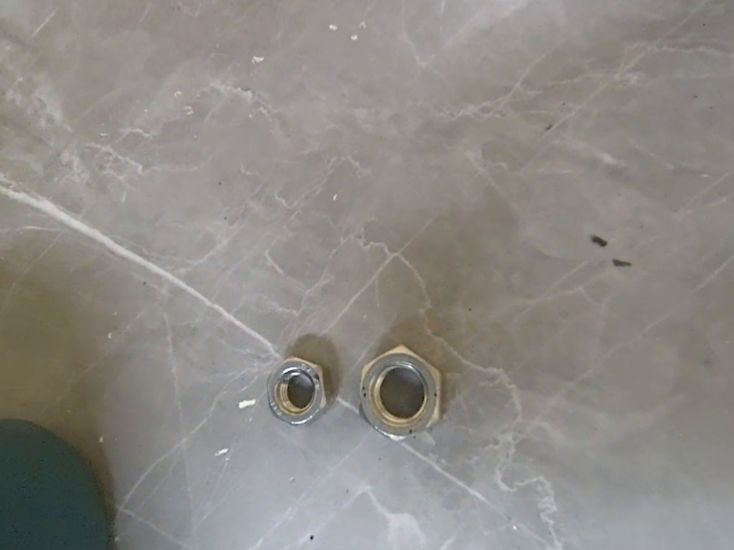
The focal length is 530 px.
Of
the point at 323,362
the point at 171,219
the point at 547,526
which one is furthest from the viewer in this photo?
the point at 171,219

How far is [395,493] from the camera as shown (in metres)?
0.162

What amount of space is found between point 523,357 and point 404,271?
1.74 inches

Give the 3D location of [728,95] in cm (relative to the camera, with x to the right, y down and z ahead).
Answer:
(10.5, -4.8, 16.2)

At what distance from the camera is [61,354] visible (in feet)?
0.638

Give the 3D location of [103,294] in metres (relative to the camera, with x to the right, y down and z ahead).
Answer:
(-0.100, 0.007, 0.195)

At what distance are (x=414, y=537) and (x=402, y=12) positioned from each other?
6.37 inches

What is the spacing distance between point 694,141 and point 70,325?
21.9 centimetres

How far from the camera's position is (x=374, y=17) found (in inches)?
7.50

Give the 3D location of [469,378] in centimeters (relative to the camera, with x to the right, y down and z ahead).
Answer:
(3.1, 3.0, 16.3)

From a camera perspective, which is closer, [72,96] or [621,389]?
[621,389]

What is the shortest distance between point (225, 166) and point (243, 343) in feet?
0.201

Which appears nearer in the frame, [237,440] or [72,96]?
[237,440]

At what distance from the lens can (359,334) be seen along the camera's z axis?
17.2 centimetres

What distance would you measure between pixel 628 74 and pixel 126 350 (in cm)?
18.8

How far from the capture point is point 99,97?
210mm

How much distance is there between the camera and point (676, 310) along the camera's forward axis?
15.5 cm

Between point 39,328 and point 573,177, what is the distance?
19.9 cm

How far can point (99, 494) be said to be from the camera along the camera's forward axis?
182mm

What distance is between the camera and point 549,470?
154mm

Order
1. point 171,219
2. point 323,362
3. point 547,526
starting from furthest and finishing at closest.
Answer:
point 171,219 > point 323,362 > point 547,526

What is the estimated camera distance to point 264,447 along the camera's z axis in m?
0.172
